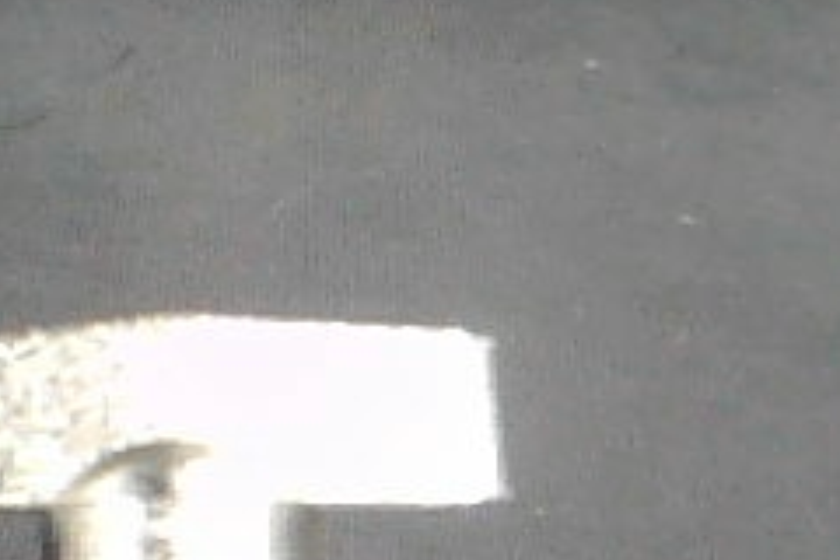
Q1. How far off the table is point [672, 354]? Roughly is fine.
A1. 0.00 m.

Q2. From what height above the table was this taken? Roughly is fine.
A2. 0.33 m.

